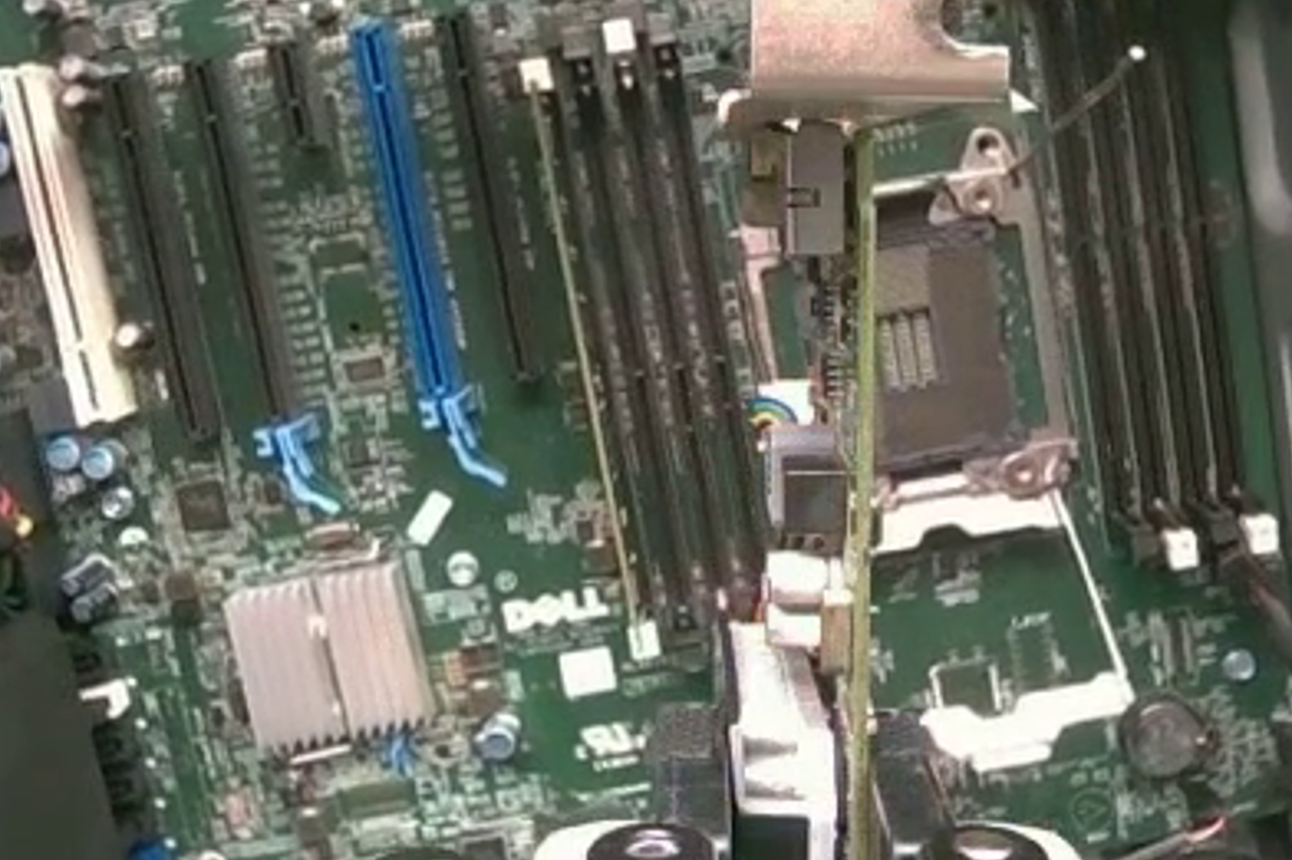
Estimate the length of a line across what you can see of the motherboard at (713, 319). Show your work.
Actual size ≈ 30.5 cm
Edge pixels: (40, 464), (1236, 208)
Size in pixels = √((1236 - 40)² + (464 - 208)²) = 1223 px
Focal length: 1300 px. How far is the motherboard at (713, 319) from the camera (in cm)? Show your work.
Depth = focal length · actual size / size in pixels = 1300 · 30.5 / 1223 = 32.4 cm
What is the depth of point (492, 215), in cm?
31.1
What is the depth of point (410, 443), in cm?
32.6
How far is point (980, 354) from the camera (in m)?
0.327
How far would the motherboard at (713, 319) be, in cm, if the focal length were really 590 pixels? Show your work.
Depth = focal length · actual size / size in pixels = 590 · 30.5 / 1223 = 14.7 cm
